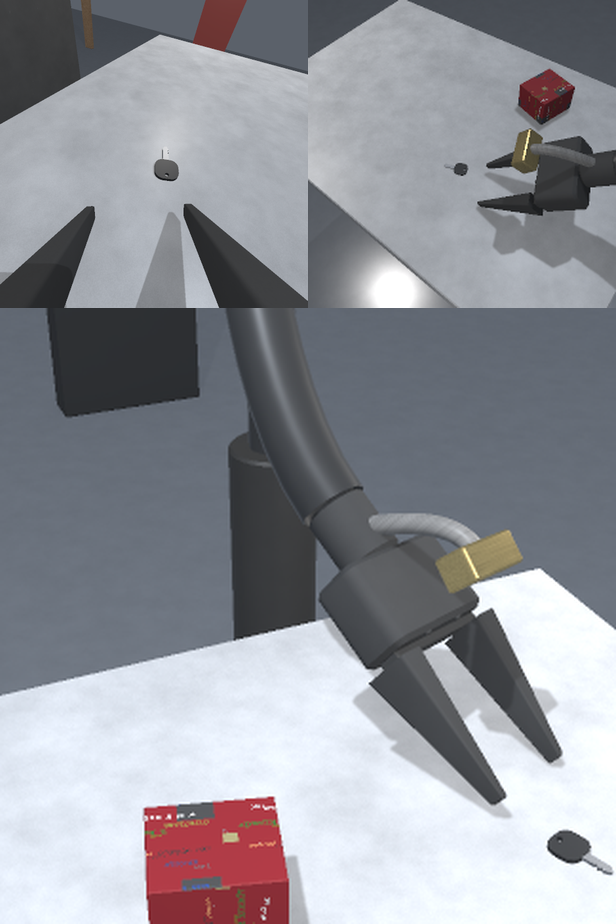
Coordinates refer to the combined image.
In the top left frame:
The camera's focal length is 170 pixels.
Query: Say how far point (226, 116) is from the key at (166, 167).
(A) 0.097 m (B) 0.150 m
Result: (B) 0.150 m
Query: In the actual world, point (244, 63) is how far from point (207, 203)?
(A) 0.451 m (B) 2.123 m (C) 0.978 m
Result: (A) 0.451 m
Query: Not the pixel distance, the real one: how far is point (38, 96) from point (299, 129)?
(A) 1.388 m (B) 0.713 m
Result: (B) 0.713 m
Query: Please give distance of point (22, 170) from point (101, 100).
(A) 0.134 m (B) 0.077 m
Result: (A) 0.134 m
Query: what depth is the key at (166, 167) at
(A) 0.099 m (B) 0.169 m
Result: (B) 0.169 m
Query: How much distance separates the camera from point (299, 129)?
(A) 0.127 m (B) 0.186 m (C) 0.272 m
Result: (C) 0.272 m
